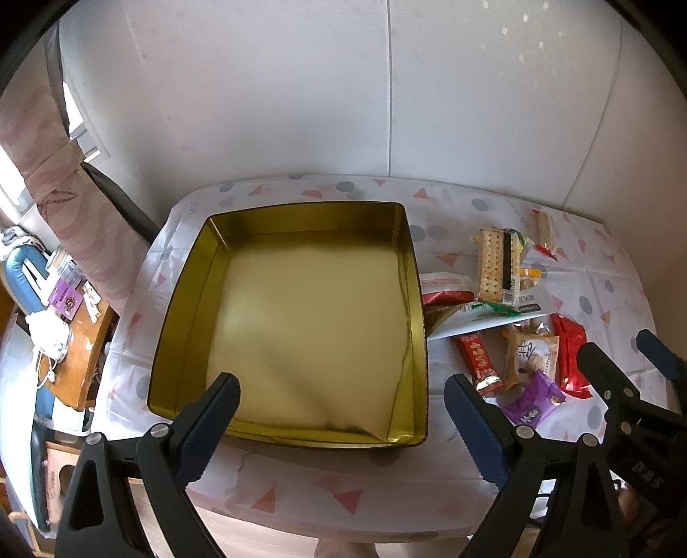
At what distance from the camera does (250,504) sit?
0.193m

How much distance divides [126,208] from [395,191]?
56.0cm

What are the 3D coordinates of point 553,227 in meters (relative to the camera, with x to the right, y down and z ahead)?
(0.353, -0.117, 0.321)

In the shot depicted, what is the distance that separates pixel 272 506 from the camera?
0.193 metres

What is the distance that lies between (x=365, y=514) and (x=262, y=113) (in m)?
0.546

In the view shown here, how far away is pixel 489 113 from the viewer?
284 mm

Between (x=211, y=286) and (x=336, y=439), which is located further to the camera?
(x=211, y=286)

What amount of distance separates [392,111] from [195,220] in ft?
1.238

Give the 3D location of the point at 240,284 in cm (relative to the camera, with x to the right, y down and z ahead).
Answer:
(-13.3, -1.8, 32.8)

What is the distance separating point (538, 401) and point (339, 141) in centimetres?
44.9

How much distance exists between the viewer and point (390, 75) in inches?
10.53

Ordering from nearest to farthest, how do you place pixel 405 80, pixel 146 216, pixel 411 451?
pixel 411 451 < pixel 405 80 < pixel 146 216

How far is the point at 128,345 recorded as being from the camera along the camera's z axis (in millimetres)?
291

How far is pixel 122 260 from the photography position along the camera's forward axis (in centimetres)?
37.1

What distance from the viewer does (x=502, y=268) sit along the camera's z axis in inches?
9.51

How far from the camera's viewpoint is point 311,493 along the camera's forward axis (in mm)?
201

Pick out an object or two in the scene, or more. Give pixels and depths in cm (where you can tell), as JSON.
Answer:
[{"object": "cluttered wooden side table", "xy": [73, 344]}, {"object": "pink curtain", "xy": [56, 172]}, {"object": "empty gold tin box", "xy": [301, 223], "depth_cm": 34.7}]

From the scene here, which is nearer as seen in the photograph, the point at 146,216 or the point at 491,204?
the point at 491,204
